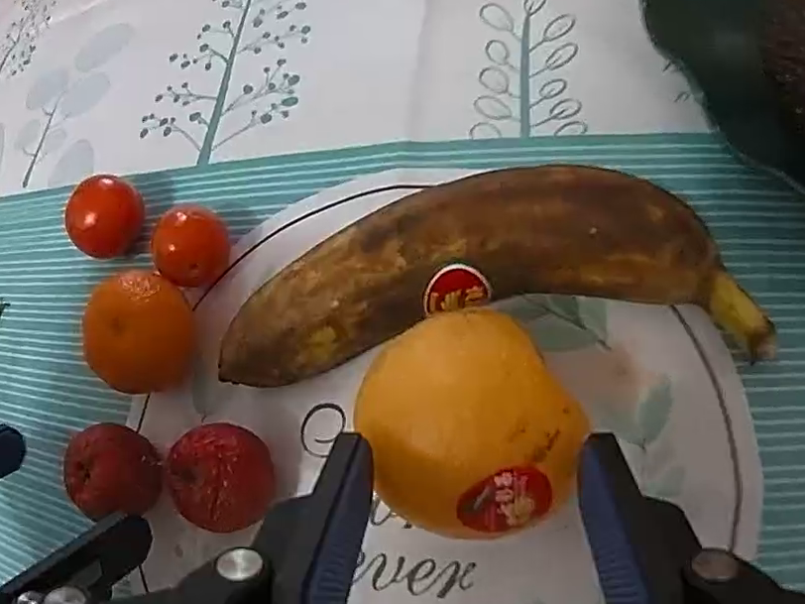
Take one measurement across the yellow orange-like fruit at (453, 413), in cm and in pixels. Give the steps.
Physical span ≈ 5.1 cm
Edges: (397, 336), (533, 524)
Span in pixels = √((533 - 397)² + (524 - 336)²) = 232 px
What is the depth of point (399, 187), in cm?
19.8
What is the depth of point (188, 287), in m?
0.190
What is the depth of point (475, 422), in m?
0.119
